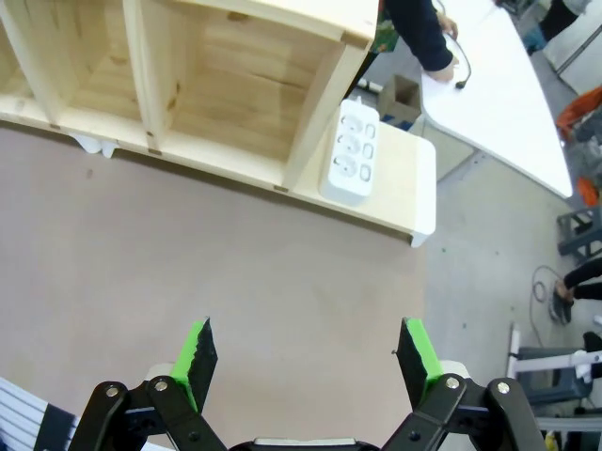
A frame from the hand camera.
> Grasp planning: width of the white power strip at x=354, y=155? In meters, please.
0.07 m.
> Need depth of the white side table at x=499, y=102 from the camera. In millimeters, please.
868 mm.
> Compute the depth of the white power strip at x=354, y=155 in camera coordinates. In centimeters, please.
50 cm.
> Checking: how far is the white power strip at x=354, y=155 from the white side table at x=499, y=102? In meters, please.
0.70 m.
